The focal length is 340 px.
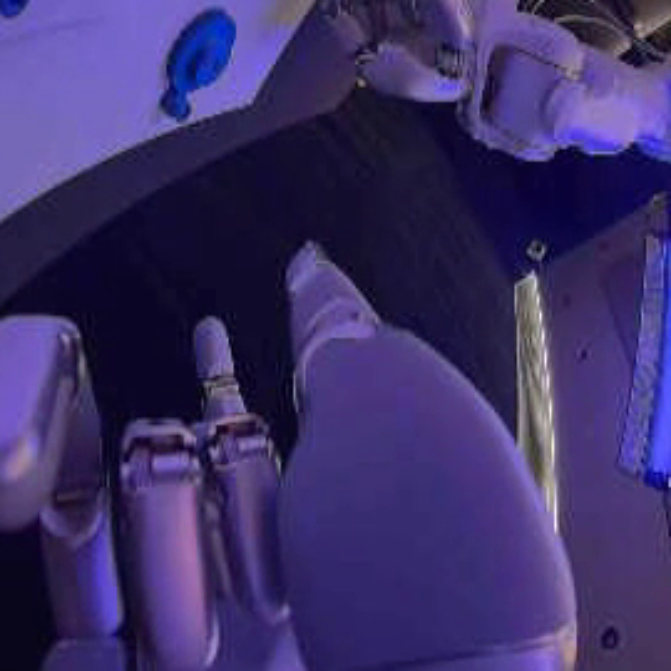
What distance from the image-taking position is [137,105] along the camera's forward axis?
8.33 inches

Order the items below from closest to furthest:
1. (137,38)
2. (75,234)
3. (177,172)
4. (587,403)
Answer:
(137,38)
(75,234)
(177,172)
(587,403)

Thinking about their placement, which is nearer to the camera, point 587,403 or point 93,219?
point 93,219

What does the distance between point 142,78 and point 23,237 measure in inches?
5.55

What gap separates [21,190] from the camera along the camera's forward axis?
0.153 m

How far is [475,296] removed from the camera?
194.6cm

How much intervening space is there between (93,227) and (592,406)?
2302 mm

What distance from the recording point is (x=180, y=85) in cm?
21.9

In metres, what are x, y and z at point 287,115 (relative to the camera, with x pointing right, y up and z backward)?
(-0.084, 0.331, -0.582)

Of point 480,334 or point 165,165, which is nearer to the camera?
point 165,165

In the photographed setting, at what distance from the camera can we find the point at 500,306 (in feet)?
7.345

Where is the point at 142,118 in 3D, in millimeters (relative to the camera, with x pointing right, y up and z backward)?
(-152, 147, -228)

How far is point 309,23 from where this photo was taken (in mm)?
353

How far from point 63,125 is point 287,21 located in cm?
23.6

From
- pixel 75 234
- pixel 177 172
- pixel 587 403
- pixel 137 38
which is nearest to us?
pixel 137 38

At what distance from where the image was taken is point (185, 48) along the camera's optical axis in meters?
0.195

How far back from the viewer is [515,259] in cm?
246.5

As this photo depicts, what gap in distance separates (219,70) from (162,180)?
166 millimetres

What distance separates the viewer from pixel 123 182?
0.294 m

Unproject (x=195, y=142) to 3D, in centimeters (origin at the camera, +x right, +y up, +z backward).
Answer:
(-16.9, 19.6, -37.4)

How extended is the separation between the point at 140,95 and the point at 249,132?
12.53 inches

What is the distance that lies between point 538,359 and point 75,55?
2.525 m

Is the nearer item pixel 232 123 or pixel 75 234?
pixel 75 234
